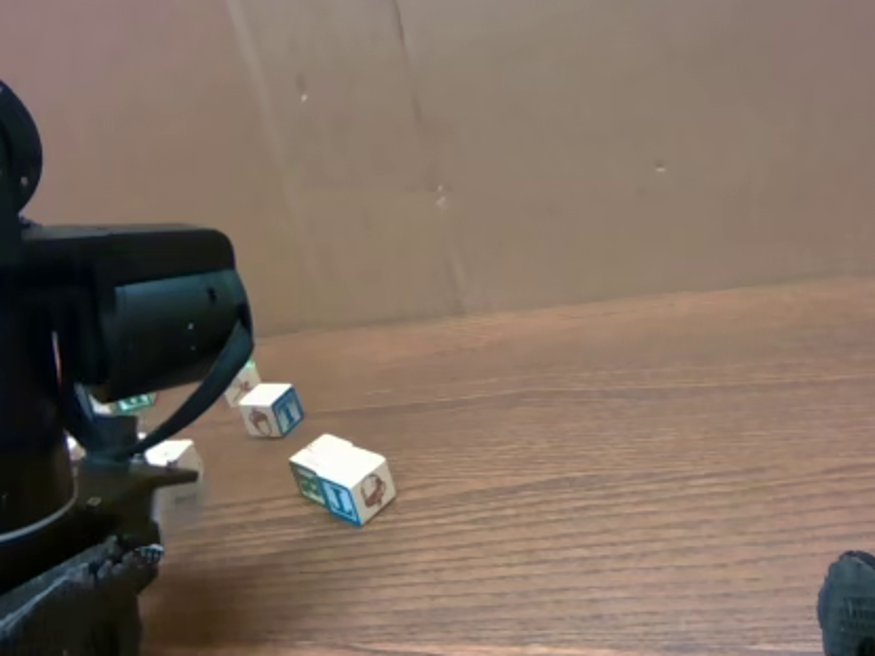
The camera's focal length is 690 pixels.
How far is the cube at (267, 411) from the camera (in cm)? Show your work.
Real span ≈ 4.5 cm
Opposite edges: (241, 411), (302, 411)
Span in the image = 302 - 241 = 61 px
Distance = focal length · real span / span in the image = 690 · 4.5 / 61 = 50.9 cm
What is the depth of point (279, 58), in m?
0.577
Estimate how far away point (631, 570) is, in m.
0.334
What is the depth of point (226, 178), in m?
0.640
